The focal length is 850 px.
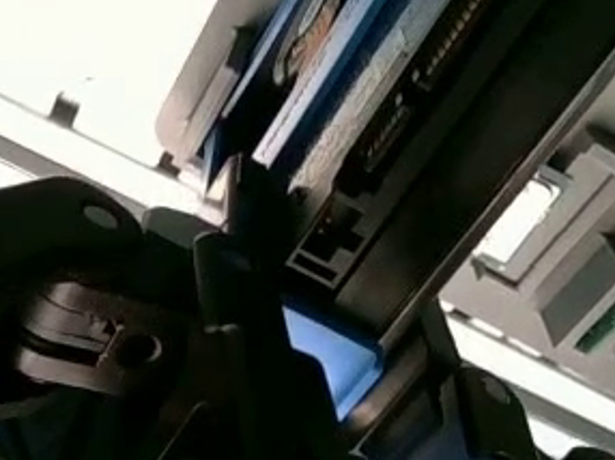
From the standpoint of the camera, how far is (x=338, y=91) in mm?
141

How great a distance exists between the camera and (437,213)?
0.127 metres

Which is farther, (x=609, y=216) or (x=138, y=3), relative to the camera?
(x=609, y=216)

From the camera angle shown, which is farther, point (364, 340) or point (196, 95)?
point (196, 95)

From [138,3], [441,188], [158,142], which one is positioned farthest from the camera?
[158,142]

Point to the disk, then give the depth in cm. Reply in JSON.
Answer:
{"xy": [401, 67], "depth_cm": 12.3}

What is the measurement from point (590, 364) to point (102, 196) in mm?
251

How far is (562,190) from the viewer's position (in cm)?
27.8

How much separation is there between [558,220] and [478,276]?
0.031 meters

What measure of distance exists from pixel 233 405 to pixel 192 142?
200mm

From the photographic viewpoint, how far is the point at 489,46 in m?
0.119

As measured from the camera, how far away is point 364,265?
0.427ft

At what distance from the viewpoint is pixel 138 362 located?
0.109 metres

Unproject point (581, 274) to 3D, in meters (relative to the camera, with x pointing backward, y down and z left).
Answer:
(-0.295, 0.015, -0.091)

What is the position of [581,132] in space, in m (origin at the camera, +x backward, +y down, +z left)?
(-0.275, -0.030, -0.084)

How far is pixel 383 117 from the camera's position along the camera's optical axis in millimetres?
125

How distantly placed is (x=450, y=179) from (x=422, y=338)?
0.026m

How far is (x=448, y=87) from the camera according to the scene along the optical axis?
0.122 metres
